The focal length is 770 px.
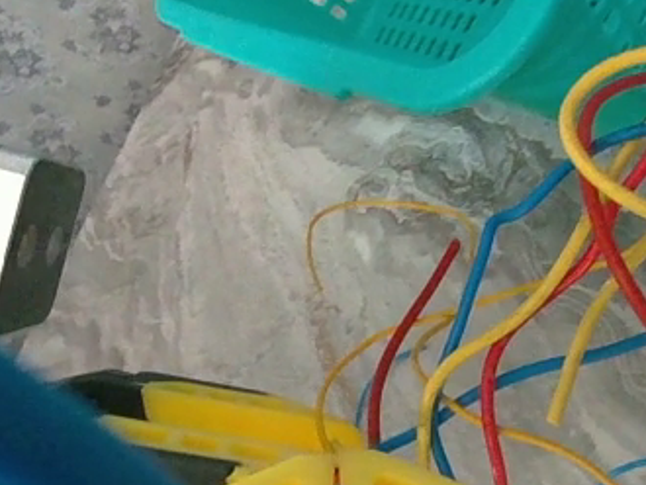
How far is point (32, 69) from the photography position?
622mm

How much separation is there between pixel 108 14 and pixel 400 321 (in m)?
0.445

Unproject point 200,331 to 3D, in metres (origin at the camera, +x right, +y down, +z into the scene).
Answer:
(-0.069, 0.050, 0.437)

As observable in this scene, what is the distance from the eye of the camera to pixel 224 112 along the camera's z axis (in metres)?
0.510

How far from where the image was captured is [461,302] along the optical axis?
295 mm

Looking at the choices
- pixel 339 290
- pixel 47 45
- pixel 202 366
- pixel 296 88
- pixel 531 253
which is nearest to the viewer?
pixel 531 253

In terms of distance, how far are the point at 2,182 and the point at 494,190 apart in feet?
0.666

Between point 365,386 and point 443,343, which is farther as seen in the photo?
point 365,386

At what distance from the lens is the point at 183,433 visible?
0.180 m

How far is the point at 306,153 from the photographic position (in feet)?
1.388

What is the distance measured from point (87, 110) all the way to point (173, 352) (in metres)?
0.295

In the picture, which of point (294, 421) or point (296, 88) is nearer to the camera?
point (294, 421)

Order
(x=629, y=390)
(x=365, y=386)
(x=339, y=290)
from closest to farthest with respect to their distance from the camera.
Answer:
(x=629, y=390) < (x=365, y=386) < (x=339, y=290)

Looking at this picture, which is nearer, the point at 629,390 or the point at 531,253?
the point at 629,390

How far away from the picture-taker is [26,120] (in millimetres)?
630

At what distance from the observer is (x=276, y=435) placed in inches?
8.19

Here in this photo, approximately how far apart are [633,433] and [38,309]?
0.179 m

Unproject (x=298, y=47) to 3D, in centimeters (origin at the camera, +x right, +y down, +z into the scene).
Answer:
(-0.8, -6.6, 25.5)

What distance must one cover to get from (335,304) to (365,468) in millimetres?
275

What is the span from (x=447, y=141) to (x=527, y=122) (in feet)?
0.139

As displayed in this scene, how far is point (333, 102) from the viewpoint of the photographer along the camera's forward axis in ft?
1.380

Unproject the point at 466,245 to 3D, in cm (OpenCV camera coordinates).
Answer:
(5.9, 0.1, 31.5)

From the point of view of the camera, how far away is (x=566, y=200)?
28.6 cm
